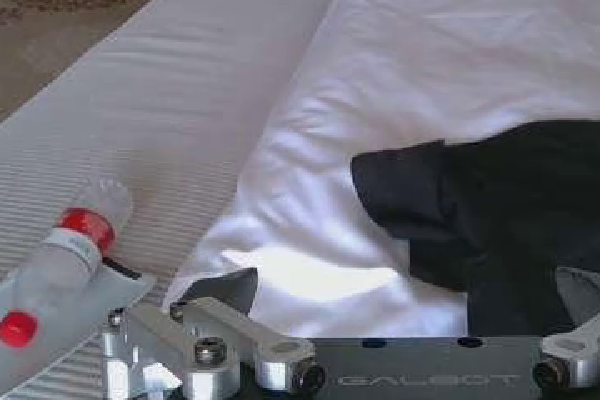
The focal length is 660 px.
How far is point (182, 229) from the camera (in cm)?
78.7
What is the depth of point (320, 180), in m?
0.590
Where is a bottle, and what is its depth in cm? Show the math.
Position in the image: (57, 272)
Endpoints: (2, 340), (124, 186)
Apparent size = sqrt((124 - 2)**2 + (340 - 186)**2) = 196 px
Physical size ~ 21.0 cm
Distance = focal length * physical size / apparent size = 660 * 21.0 / 196 = 70.7 cm
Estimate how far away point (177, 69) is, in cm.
115.7
